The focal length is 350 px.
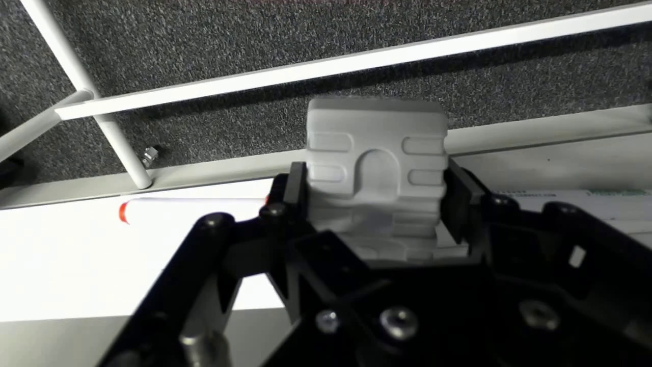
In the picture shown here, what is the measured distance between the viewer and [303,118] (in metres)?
0.92

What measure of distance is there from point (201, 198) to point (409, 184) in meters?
0.14

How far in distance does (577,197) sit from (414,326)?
0.17 metres

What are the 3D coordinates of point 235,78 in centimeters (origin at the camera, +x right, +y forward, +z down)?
(-15.9, 64.9, -19.4)

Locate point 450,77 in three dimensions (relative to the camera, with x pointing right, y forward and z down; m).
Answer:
(0.307, 0.825, -0.249)

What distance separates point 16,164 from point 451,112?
1.26 m

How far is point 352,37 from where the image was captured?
30.96 inches

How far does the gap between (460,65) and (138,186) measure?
902 mm

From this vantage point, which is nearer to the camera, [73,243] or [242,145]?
[73,243]

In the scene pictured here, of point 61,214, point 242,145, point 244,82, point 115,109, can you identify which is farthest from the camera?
point 242,145

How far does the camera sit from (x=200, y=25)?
0.80 m

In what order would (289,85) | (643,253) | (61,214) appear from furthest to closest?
(289,85), (61,214), (643,253)

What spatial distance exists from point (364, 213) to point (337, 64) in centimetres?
50.7

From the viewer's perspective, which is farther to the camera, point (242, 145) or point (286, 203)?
point (242, 145)

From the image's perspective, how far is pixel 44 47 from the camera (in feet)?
2.81

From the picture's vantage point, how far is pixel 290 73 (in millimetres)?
630

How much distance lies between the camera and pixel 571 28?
549mm

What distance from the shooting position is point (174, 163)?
1.04 m

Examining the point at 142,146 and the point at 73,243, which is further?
the point at 142,146

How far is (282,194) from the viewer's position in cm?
14.8

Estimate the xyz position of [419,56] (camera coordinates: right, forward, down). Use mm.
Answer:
(167, 589, -213)

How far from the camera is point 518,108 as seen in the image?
2.813 ft

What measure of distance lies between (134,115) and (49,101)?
8.94 inches
